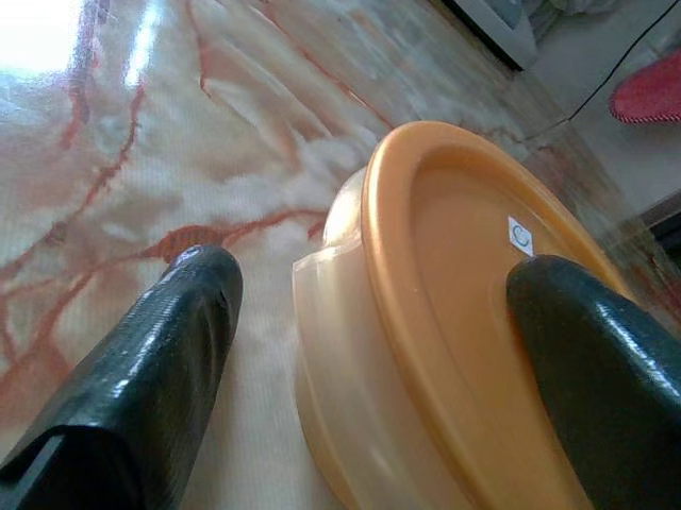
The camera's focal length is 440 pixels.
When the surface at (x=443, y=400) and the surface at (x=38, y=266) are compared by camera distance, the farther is the surface at (x=38, y=266).
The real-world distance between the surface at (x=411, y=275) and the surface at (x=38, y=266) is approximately 8.1 cm.
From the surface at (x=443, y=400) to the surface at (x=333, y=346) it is 2.5 cm.
